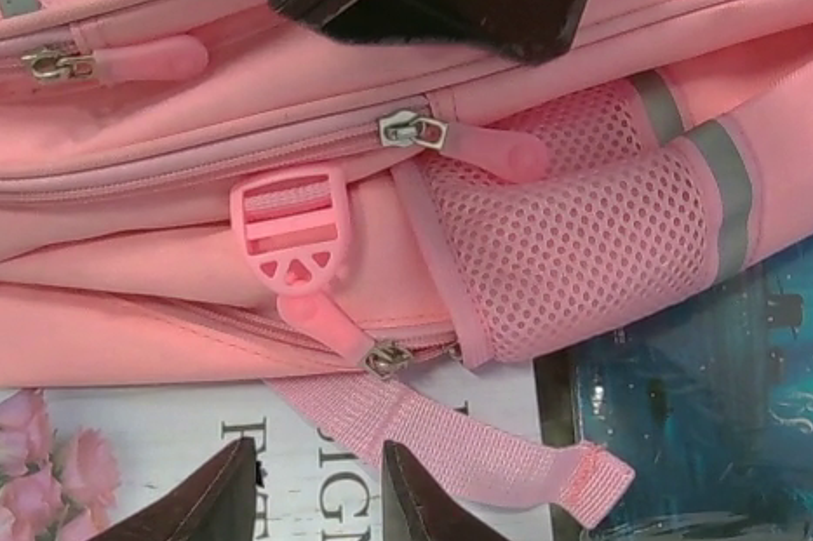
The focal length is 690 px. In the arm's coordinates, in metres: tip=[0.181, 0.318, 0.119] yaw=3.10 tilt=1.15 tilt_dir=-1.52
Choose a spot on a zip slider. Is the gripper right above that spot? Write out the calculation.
Zip slider: at (514, 155)
Going straight down, the gripper lands at: (366, 488)
Error right in the picture ≈ 0.047 m
Error up in the picture ≈ 0.085 m
Picture right, in the arm's axes = (cos(yaw), sin(yaw)) = (cos(3.10), sin(3.10)) = (-0.999, 0.042)
Picture up, in the arm's axes = (-sin(yaw), cos(yaw)) = (-0.042, -0.999)
Move = error right × picture right + error up × picture up = 0.047 × (-0.999, 0.042) + 0.085 × (-0.042, -0.999) = (-0.051, -0.083) m
Target = tip + move = (0.181, 0.318) + (-0.051, -0.083) = (0.130, 0.235) m
Distance to move = √((-0.051)² + (-0.083)²) = 0.097 m
Lined up (within 0.02 m)? 0.097 ≥ 0.02, so no
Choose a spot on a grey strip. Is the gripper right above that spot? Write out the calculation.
Grey strip: at (712, 138)
Going straight down, the gripper lands at: (366, 488)
Error right in the picture ≈ 0.098 m
Error up in the picture ≈ 0.085 m
Picture right, in the arm's axes = (cos(yaw), sin(yaw)) = (cos(3.10), sin(3.10)) = (-0.999, 0.042)
Picture up, in the arm's axes = (-sin(yaw), cos(yaw)) = (-0.042, -0.999)
Move = error right × picture right + error up × picture up = 0.098 × (-0.999, 0.042) + 0.085 × (-0.042, -0.999) = (-0.101, -0.081) m
Target = tip + move = (0.181, 0.318) + (-0.101, -0.081) = (0.080, 0.237) m
Distance to move = √((-0.101)² + (-0.081)²) = 0.129 m
Lined up (within 0.02 m)? 0.129 ≥ 0.02, so no
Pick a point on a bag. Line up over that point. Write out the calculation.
Bag: at (86, 173)
Going straight down, the gripper lands at: (366, 488)
Error right in the picture ≈ -0.068 m
Error up in the picture ≈ 0.080 m
Picture right, in the arm's axes = (cos(yaw), sin(yaw)) = (cos(3.10), sin(3.10)) = (-0.999, 0.042)
Picture up, in the arm's axes = (-sin(yaw), cos(yaw)) = (-0.042, -0.999)
Move = error right × picture right + error up × picture up = -0.068 × (-0.999, 0.042) + 0.080 × (-0.042, -0.999) = (0.065, -0.083) m
Target = tip + move = (0.181, 0.318) + (0.065, -0.083) = (0.246, 0.235) m
Distance to move = √(0.065² + (-0.083)²) = 0.105 m
Lined up before the move (within 0.02 m)? 0.105 ≥ 0.02, so no
